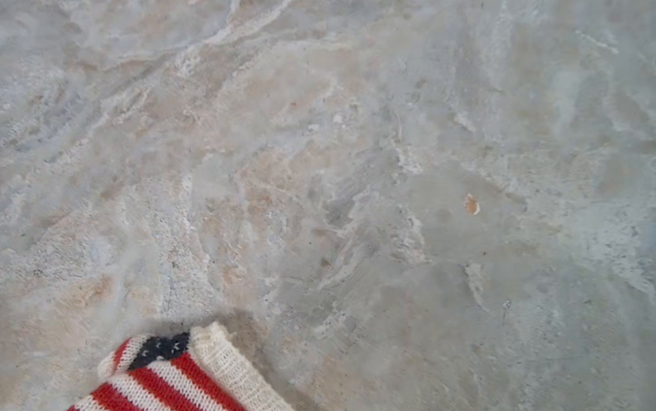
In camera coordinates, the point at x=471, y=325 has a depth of 9.3 inches.
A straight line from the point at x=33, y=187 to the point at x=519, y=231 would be 11.9 inches long.
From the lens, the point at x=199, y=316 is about 9.4 inches away.
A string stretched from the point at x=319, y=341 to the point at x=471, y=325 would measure 3.1 inches.
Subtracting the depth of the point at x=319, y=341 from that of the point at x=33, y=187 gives 1.5 inches.
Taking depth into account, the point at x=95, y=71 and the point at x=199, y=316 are 7.6 inches apart.
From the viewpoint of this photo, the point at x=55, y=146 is 11.3 inches away.
